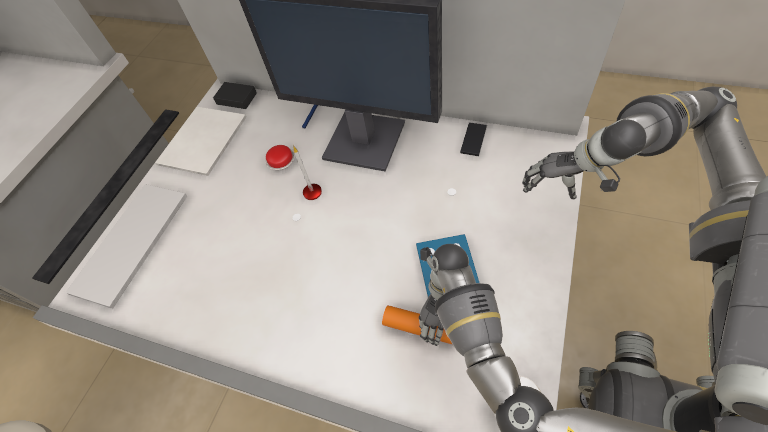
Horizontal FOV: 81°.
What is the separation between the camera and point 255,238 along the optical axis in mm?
1336

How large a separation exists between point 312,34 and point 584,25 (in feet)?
2.254

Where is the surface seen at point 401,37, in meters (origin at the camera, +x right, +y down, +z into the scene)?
(0.042, -0.432, 1.087)

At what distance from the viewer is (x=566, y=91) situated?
1295mm

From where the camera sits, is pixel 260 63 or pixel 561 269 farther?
pixel 260 63

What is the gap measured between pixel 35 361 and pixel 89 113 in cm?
114.7

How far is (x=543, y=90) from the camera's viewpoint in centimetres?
131.7

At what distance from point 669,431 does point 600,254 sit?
1.480 m

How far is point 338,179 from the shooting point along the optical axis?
1.426 meters

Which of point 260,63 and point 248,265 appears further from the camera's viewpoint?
point 260,63

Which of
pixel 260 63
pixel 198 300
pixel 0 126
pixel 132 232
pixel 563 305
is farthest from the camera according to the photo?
pixel 0 126

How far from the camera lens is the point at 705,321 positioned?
5.937 ft

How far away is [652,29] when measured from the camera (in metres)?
2.371

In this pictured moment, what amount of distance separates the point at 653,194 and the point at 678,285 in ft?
1.561

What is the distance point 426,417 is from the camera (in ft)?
3.335

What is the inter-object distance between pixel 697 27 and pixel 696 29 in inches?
0.45

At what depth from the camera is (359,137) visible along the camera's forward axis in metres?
1.448

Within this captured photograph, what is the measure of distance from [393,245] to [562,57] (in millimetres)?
686

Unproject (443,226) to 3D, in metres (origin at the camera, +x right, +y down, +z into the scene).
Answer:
(0.171, 0.030, 1.288)

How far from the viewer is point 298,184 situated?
4.700ft

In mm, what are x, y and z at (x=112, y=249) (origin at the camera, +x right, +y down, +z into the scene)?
(-815, 101, 1348)

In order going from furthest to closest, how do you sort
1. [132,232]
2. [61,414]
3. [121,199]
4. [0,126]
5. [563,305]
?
[121,199] > [61,414] > [0,126] > [132,232] > [563,305]

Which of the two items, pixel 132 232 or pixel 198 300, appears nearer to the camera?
pixel 198 300
